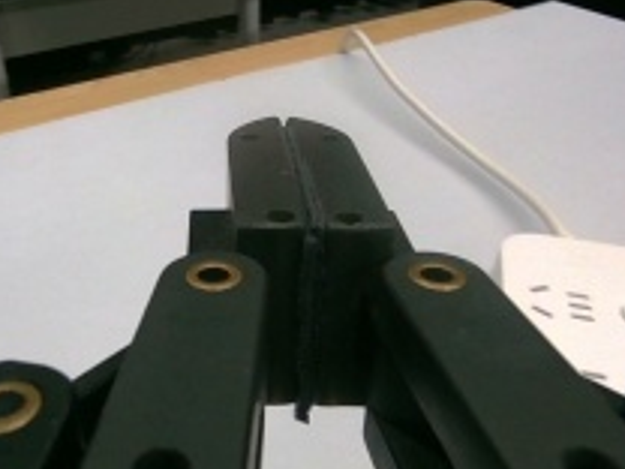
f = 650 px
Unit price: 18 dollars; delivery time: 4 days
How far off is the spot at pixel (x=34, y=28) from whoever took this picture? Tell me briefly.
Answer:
The camera sees the spot at pixel (x=34, y=28) at a depth of 68.0 inches.
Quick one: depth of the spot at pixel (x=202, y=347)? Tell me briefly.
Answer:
Along the camera's viewing axis, the spot at pixel (x=202, y=347) is 2.6 inches out.
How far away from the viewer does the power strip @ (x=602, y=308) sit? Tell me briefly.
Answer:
The power strip @ (x=602, y=308) sits 10.5 inches from the camera.
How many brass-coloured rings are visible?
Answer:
Three
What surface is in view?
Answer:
A white tabletop with a wooden edge
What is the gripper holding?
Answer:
Nothing, its jaws are closed
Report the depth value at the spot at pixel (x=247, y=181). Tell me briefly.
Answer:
Relative to the camera, the spot at pixel (x=247, y=181) sits at a depth of 3.9 inches.
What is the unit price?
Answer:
18 dollars
